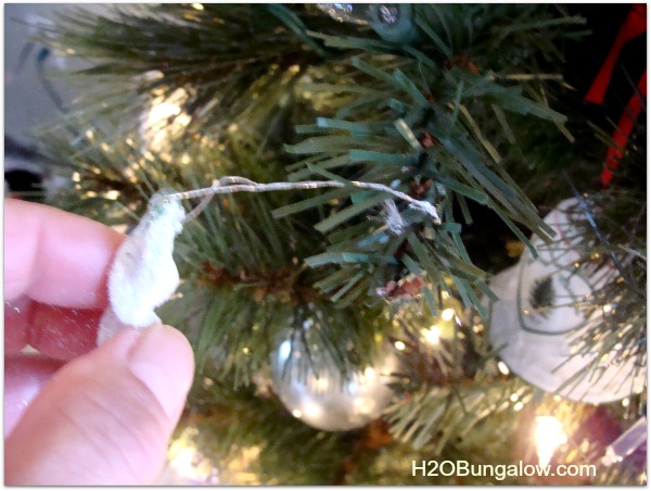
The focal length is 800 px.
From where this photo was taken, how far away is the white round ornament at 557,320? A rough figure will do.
29 cm
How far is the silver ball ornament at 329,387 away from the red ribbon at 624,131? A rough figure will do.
15 cm
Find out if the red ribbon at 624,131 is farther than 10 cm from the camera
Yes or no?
yes
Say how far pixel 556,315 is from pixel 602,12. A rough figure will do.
11 cm
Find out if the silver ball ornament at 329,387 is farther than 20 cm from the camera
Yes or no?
yes
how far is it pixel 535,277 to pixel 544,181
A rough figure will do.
4 cm
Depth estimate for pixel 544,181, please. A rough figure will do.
31 cm
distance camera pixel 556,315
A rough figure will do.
29 cm
